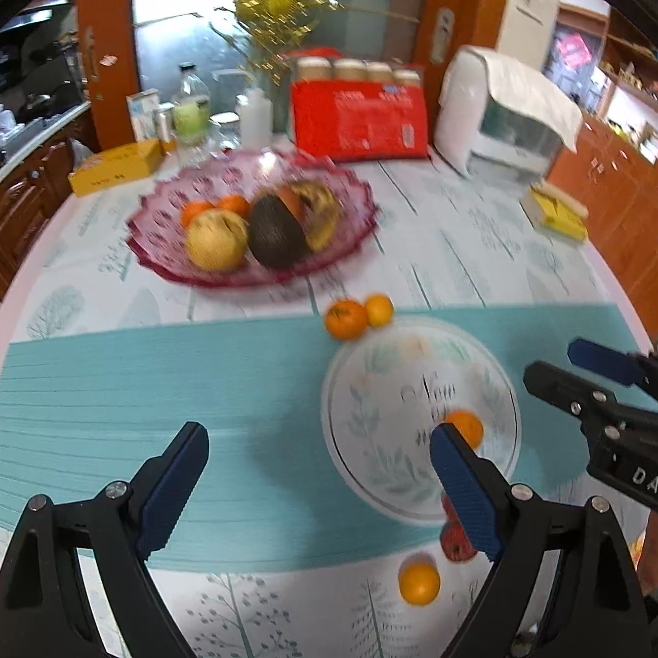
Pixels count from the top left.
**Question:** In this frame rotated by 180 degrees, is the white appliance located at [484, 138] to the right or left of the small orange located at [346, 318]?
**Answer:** left

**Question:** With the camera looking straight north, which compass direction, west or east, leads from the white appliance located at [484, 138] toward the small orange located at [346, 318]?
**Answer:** west

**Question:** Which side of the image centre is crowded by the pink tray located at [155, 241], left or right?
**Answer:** left

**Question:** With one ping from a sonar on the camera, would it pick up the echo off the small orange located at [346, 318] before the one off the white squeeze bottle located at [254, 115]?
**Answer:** yes

